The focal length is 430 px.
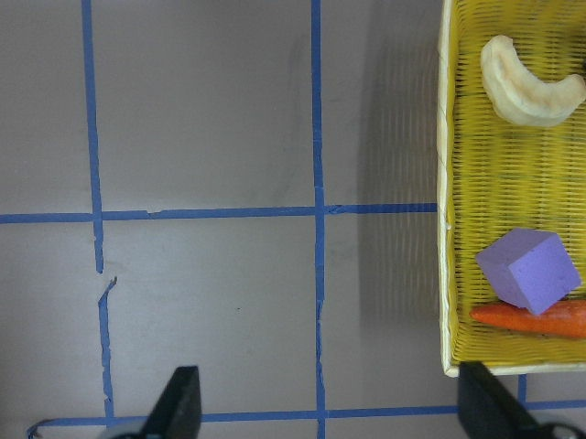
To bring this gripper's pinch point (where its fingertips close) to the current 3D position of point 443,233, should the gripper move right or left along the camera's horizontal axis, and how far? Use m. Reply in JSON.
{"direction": "right", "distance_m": 0.127}

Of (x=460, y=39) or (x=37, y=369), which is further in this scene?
(x=37, y=369)

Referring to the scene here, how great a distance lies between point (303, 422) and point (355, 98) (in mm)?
373

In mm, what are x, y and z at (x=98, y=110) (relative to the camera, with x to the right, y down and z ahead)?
(-212, -118, 459)

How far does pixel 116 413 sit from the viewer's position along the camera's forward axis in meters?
0.490

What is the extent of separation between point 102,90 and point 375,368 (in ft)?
1.422

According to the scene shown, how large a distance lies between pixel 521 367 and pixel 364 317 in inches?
6.36

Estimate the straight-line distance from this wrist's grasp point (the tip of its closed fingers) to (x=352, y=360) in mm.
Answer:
349

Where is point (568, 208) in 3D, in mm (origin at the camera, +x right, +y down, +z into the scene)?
(303, -13, 471)

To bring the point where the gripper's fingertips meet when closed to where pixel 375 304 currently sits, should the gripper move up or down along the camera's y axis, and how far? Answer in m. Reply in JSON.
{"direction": "down", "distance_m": 0.039}

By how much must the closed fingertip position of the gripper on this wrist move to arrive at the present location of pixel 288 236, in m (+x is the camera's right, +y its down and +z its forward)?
(-0.018, -0.039, 0.315)

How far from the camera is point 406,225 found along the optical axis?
1.565 feet

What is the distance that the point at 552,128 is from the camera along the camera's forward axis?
46.6 cm

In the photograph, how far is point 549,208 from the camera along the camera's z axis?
471mm

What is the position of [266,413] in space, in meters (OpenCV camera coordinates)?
(-0.032, 0.225, 0.493)

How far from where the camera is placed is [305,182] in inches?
18.51

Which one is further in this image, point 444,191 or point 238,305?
point 238,305

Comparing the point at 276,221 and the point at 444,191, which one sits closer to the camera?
the point at 444,191

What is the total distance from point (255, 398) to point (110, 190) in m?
0.286

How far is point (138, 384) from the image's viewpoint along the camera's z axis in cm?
48.7

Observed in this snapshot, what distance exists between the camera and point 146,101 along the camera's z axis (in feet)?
1.506

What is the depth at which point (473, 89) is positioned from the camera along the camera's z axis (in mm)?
458

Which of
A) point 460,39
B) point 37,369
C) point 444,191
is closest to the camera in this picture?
point 444,191

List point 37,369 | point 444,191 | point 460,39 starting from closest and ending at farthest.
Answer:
1. point 444,191
2. point 460,39
3. point 37,369

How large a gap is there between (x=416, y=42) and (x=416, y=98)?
0.059 metres

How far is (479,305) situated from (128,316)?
1.282 feet

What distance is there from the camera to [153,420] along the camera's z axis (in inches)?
4.39
